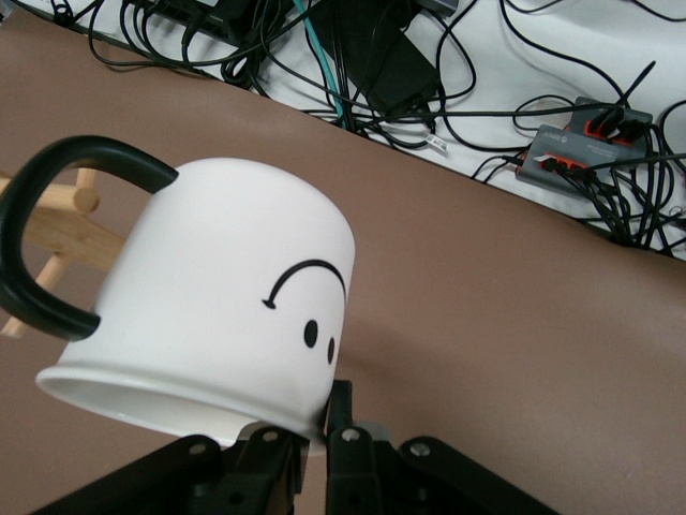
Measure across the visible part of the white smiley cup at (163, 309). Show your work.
Real size ~ 9.8 cm
Edge pixels: (145, 426), (187, 165)
Size in the image = sqrt((187 - 145)**2 + (426 - 165)**2) = 264 px
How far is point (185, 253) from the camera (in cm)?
11.5
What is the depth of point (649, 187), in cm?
49.3
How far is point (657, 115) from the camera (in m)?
0.533
